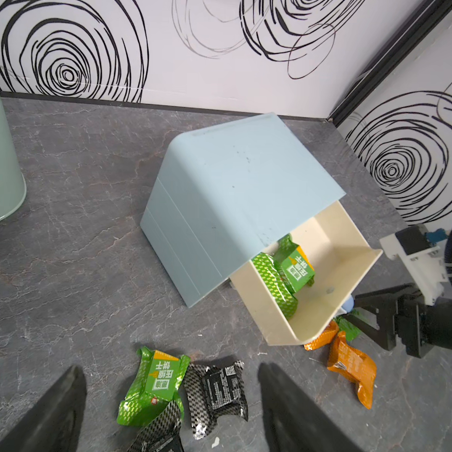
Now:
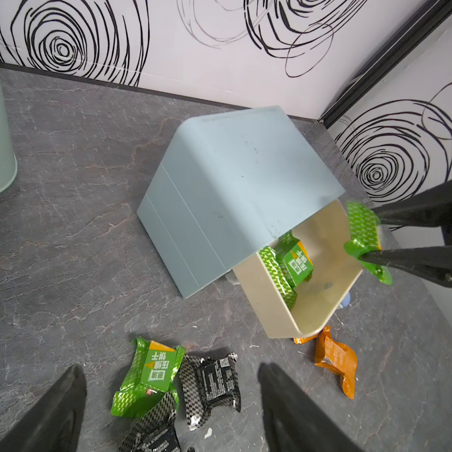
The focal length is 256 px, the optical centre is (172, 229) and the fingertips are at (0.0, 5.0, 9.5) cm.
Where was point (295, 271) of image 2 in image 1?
[294, 277]
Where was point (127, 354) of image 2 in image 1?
[133, 363]
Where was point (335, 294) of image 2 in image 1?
[337, 299]
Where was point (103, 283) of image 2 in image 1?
[109, 295]
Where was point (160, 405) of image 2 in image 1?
[165, 414]
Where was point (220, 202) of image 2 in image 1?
[212, 213]
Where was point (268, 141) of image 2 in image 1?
[262, 149]
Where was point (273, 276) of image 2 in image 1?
[271, 283]
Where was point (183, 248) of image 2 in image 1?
[183, 258]
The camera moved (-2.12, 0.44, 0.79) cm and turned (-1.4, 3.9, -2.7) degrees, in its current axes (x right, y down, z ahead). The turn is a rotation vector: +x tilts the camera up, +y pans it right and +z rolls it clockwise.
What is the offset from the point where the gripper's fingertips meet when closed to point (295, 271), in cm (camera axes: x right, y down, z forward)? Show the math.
Match in image 1: (294, 277)
Lens distortion: small
Corrected for the turn = (294, 277) rotated by (1.4, -3.9, 2.7) degrees = (271, 274)
Parallax in x = 271 - 295 = -24 px
Pixels from centre = 271 - 172 = 99 px
Depth = (focal length * move right - pixels from centre * move ahead) / parallax = (256 * (-2.12) - 99 * 0.79) / (-24) = (-542.72 - 78.21) / (-24) = -620.93 / (-24) = 25.9 cm
Right of the camera: about 12.5 cm
Down from the camera: about 4.0 cm
From the fingertips = (right, down, depth) - fingertips = (12.5, 4.0, 25.9) - (0.0, 5.0, 9.5) = (12.5, -1.0, 16.4) cm
If I closed now, would that point be between the fingertips? no
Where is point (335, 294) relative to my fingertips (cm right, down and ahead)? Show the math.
Match in image 1: (337, 299)
Lens distortion: small
Corrected for the turn = (337, 299) rotated by (1.4, -3.9, 2.7) degrees = (309, 297)
Parallax in x = 309 - 335 = -26 px
Pixels from centre = 309 - 172 = 137 px
Depth = (focal length * move right - pixels from centre * move ahead) / parallax = (256 * (-2.12) - 137 * 0.79) / (-26) = (-542.72 - 108.23) / (-26) = -650.95 / (-26) = 25.0 cm
Right of the camera: about 16.0 cm
Down from the camera: about 6.0 cm
From the fingertips = (right, down, depth) - fingertips = (16.0, 6.0, 25.0) - (0.0, 5.0, 9.5) = (16.0, 1.0, 15.5) cm
If I closed now, would that point be between the fingertips? no
